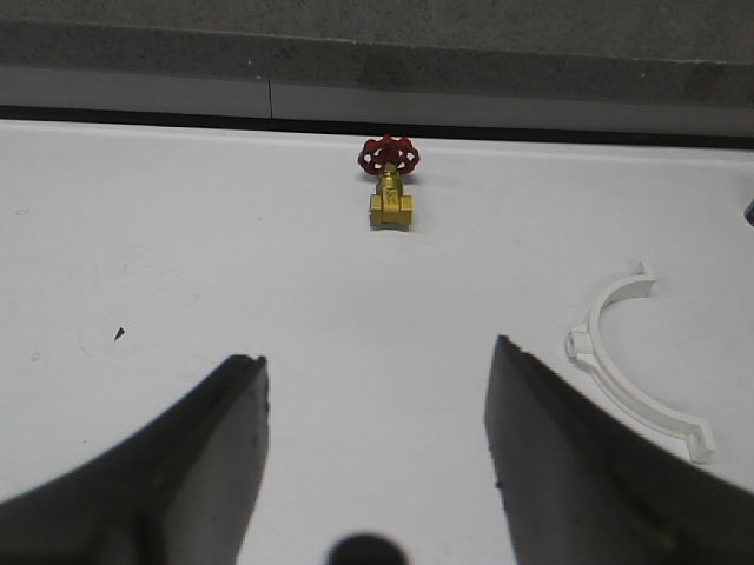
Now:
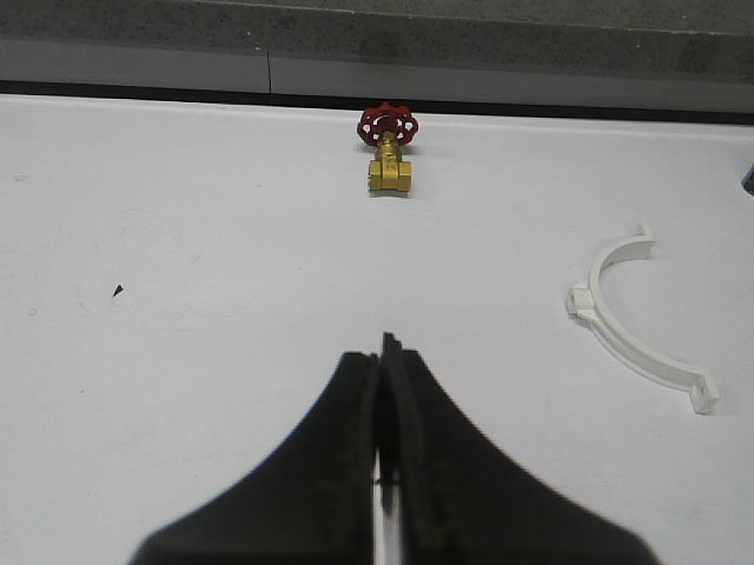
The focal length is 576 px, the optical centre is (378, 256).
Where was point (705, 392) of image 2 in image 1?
[701, 442]
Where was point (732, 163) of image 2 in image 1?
[735, 191]
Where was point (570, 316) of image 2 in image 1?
[570, 359]
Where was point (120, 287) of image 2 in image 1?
[122, 330]
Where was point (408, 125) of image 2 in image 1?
[409, 155]
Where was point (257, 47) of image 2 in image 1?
[258, 76]
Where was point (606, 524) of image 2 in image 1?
on the gripper
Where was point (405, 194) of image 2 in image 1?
[406, 228]
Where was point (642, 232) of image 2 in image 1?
[643, 270]
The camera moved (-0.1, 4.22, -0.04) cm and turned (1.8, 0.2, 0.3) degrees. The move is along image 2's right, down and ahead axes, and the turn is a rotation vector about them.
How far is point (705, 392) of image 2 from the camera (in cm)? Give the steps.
Match in image 1: (701, 442)
Lens distortion: small
Corrected for the turn = (701, 442) rotated by (-1.8, -0.2, -0.3) degrees = (703, 460)
Shift in y = 460 - 392 = 68 px
Pixels from centre = 460 - 256 = 204 px
Depth = (focal length × move down - pixels from centre × move ahead) / shift = (576 × 4.22 - 204 × (-0.04)) / 68 = (2430.72 - (-8.16)) / 68 = 2438.88 / 68 = 35.9 cm
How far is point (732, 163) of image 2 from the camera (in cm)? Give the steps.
Match in image 1: (735, 191)
Lens distortion: small
Corrected for the turn = (735, 191) rotated by (-1.8, -0.2, -0.3) degrees = (731, 208)
Shift in y = 208 - 163 = 45 px
Pixels from centre = 208 - 256 = -48 px
Depth = (focal length × move down - pixels from centre × move ahead) / shift = (576 × 4.22 - (-48) × (-0.04)) / 45 = (2430.72 - 1.92) / 45 = 2428.8 / 45 = 54.0 cm
